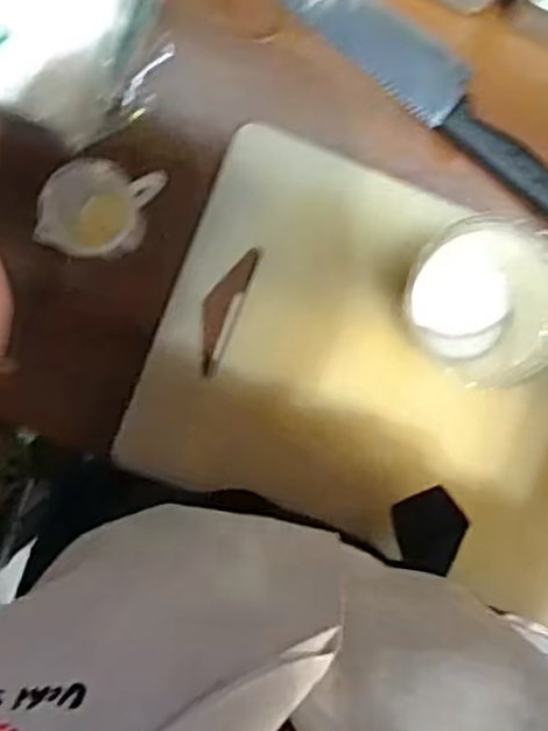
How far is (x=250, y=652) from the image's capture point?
27.9 cm

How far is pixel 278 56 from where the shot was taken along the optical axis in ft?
1.789

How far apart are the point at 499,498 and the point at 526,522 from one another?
26 mm

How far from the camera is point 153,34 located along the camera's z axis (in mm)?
527

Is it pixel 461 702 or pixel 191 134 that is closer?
pixel 461 702

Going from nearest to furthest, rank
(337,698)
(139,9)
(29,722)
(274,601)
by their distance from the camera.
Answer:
(29,722) < (337,698) < (274,601) < (139,9)

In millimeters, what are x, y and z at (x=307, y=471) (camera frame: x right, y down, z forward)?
(23, 73, 546)

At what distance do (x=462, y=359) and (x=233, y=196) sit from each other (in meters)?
0.191

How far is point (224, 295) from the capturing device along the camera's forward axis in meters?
0.548

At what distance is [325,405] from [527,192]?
202 mm

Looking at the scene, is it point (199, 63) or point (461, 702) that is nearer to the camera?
point (461, 702)

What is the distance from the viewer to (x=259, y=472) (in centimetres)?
54.8

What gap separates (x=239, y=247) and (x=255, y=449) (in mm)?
139

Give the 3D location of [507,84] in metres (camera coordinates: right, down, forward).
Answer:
(0.162, -0.194, 0.543)

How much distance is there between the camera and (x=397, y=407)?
54.5cm

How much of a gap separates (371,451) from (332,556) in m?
0.178

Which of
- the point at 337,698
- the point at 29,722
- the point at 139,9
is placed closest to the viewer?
the point at 29,722

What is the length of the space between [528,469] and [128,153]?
1.147 feet

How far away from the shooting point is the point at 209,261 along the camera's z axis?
54.5cm

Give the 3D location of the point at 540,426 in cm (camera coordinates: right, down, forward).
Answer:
(18.7, 4.2, 55.0)

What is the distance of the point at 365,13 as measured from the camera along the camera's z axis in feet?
1.938

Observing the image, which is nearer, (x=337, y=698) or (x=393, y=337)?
(x=337, y=698)

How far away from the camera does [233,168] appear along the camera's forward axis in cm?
54.0
